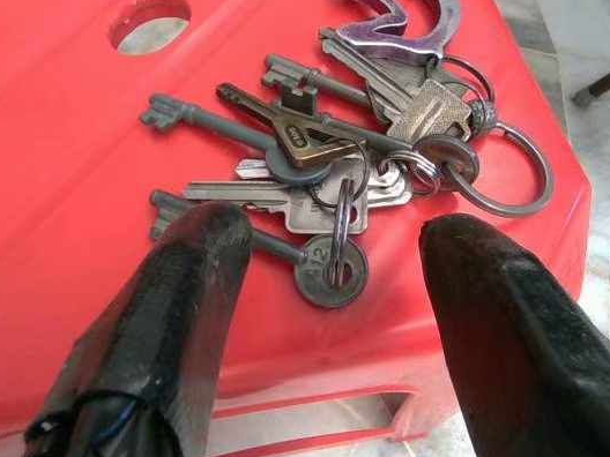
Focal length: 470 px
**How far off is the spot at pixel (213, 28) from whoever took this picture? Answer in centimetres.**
16.2

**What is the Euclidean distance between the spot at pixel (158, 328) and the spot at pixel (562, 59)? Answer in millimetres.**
867

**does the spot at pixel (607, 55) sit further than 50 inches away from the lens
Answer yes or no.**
no

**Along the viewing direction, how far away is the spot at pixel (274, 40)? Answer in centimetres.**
15.8

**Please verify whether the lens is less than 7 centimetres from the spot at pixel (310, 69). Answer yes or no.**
no

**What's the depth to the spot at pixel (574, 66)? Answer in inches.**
29.4

